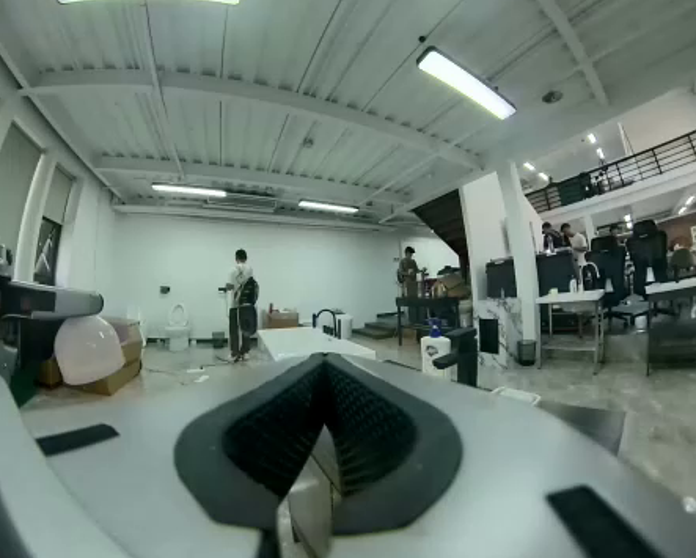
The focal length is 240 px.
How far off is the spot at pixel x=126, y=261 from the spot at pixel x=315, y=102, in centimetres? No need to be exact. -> ~476 centimetres
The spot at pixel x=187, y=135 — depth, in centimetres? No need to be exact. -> Close to 233 centimetres.
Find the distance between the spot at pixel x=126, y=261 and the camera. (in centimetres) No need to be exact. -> Its depth is about 369 centimetres.
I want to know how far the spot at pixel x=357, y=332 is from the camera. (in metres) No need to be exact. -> It's about 5.81 metres away.
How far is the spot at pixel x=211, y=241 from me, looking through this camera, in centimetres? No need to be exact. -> That's 451 centimetres.
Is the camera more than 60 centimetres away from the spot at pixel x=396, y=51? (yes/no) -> Yes.
